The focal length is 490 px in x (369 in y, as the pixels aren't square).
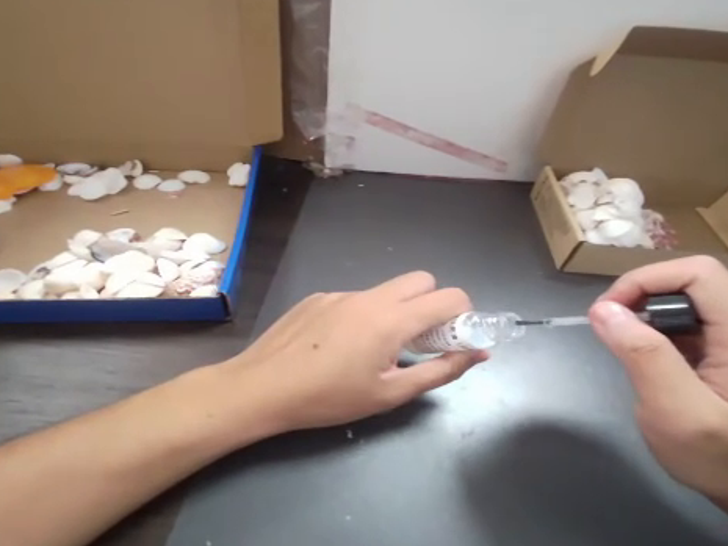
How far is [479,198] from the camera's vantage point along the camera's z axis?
1.454 feet

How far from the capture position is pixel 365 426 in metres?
0.277

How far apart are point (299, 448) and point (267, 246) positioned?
0.188 m

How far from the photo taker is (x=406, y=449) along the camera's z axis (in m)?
0.269

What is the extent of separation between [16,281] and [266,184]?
0.213 m

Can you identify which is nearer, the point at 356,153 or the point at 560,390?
the point at 560,390

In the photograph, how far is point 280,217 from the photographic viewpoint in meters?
0.402

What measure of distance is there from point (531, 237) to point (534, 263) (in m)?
0.039

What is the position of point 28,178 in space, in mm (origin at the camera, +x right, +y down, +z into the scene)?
(-277, -104, 400)

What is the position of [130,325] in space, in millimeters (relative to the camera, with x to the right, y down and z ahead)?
(-147, 43, 316)

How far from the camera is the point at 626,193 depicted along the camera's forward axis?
13.40 inches

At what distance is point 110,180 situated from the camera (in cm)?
40.6

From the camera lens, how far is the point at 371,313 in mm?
240

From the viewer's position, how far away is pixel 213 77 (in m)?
0.375

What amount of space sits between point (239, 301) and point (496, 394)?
17.9 cm

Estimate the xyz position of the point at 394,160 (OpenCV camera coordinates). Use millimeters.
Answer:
(28, -136, 440)

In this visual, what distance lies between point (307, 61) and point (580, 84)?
207 mm

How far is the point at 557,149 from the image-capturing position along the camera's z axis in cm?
41.2

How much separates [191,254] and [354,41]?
0.239 m
